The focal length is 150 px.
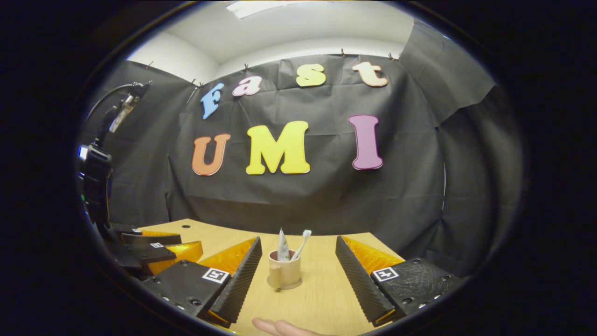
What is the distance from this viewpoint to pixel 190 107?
3.413ft

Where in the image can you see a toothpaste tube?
[282, 245]

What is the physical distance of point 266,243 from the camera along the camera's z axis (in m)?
0.548

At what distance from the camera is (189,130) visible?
96.7cm

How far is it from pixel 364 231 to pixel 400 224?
0.649 feet

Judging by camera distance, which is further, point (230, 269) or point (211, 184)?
point (211, 184)

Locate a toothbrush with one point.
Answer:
(302, 241)

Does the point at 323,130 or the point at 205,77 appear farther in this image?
the point at 205,77

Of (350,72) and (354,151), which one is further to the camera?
(350,72)

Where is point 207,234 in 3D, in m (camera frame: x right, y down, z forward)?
(-0.446, 0.344, 0.561)

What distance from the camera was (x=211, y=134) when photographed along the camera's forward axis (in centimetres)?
90.4

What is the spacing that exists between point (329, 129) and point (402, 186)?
0.491 m

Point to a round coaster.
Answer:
(284, 287)

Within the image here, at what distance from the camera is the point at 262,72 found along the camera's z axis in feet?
3.061

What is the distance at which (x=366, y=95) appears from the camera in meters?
0.706

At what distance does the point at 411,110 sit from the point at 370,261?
90.2 cm

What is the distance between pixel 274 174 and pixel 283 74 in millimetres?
838

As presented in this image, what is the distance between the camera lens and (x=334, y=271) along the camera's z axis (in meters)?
0.336

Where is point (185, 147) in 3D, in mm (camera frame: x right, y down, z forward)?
(-927, -226, 935)

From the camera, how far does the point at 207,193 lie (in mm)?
797
